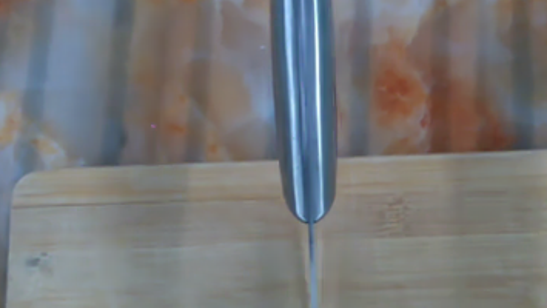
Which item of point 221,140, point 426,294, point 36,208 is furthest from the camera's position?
point 221,140

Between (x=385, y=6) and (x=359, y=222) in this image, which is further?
(x=385, y=6)

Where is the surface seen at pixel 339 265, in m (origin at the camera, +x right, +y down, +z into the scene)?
(0.029, 0.050, 0.307)

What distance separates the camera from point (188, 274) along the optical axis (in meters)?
0.310

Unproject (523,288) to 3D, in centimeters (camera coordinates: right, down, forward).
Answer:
(11.0, 5.9, 29.8)

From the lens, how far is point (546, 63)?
0.343 metres

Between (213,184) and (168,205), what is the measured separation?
22mm

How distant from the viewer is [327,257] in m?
0.308

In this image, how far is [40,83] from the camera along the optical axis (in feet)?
1.178

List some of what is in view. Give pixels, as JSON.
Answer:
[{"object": "steel knife", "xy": [305, 63]}]

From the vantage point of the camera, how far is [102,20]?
14.42 inches

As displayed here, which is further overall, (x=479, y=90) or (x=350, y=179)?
(x=479, y=90)

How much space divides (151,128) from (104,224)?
0.056 meters

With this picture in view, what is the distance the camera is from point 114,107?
0.353 m

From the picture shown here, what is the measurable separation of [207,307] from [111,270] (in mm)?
46

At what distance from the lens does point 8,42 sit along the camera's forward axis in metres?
0.367

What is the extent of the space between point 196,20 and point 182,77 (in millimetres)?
31

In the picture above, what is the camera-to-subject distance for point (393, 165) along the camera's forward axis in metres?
0.318
